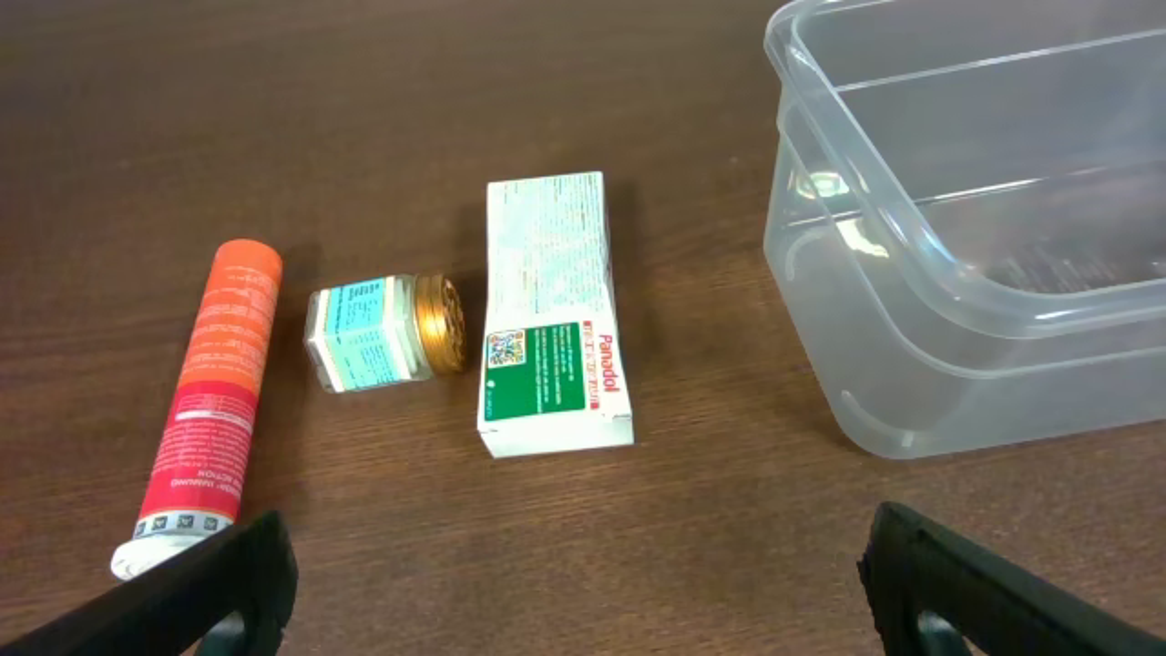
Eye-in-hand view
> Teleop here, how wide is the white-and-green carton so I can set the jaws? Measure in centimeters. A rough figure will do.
5 centimetres
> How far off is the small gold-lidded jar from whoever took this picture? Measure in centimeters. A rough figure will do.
21 centimetres
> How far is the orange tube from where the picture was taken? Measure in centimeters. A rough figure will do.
21 centimetres
